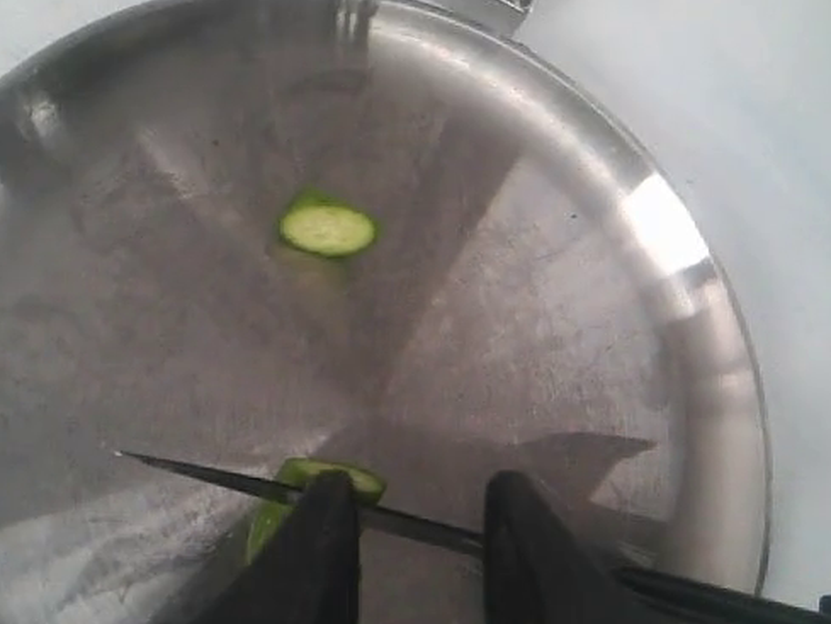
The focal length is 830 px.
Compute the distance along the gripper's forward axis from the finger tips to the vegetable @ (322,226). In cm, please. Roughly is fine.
13 cm

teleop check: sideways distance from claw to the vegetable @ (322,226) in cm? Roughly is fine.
left 3 cm

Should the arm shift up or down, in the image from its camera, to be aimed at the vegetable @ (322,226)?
up

